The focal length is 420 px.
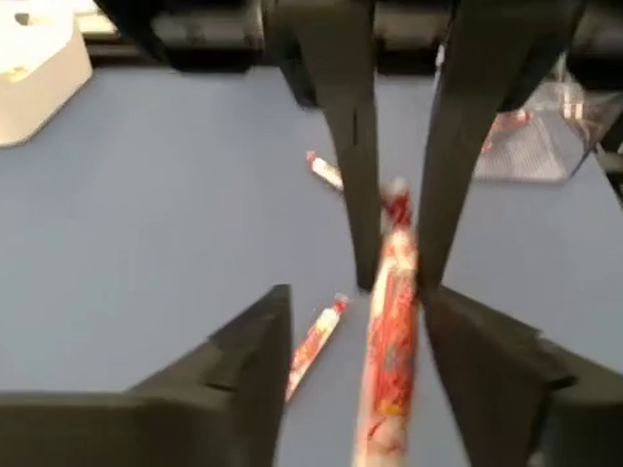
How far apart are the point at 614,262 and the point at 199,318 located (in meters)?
0.312

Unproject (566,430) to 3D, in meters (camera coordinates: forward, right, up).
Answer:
(0.053, 0.033, -0.025)

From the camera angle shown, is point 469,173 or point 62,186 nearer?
point 469,173

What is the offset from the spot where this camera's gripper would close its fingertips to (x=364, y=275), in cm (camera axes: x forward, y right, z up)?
(0.9, 0.3, 0.8)

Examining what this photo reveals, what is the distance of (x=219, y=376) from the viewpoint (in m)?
0.062

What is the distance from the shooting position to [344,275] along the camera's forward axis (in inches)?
12.46

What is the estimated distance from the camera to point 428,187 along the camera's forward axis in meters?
0.113

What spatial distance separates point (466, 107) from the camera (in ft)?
0.353

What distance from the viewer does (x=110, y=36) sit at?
598 millimetres

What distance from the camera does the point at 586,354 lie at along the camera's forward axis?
10.40 inches

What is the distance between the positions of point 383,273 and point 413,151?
32.7 cm

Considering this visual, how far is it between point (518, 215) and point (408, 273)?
282 mm

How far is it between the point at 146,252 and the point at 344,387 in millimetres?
192

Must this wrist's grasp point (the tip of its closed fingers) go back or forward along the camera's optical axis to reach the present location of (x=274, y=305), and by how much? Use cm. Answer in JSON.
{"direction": "back", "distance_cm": 1.9}

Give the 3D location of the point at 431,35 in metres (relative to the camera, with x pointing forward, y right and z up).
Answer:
(0.125, 0.036, 0.059)

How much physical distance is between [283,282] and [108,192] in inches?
7.93

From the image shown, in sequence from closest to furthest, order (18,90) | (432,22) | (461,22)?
1. (461,22)
2. (432,22)
3. (18,90)

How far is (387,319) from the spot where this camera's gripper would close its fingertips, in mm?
8

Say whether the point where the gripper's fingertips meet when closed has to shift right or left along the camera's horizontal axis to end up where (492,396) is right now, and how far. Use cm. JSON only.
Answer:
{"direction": "right", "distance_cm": 1.9}

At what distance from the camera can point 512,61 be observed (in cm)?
10.2

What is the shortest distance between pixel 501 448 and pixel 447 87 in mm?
83

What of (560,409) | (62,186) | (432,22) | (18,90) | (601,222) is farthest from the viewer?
(18,90)

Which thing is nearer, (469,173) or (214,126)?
(469,173)

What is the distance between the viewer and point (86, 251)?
345 millimetres

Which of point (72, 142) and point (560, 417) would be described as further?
point (72, 142)

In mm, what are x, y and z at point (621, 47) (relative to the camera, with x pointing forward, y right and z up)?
(116, 87, 52)

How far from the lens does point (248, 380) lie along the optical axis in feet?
0.213
